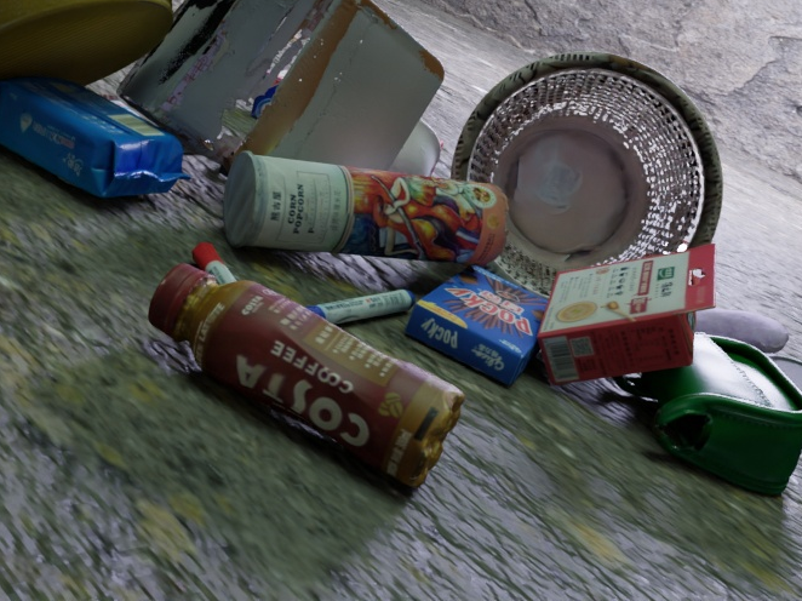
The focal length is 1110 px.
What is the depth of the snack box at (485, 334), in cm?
84.0
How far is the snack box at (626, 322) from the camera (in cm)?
82.0
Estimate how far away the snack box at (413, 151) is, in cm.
120.9
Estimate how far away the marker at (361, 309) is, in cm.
76.8
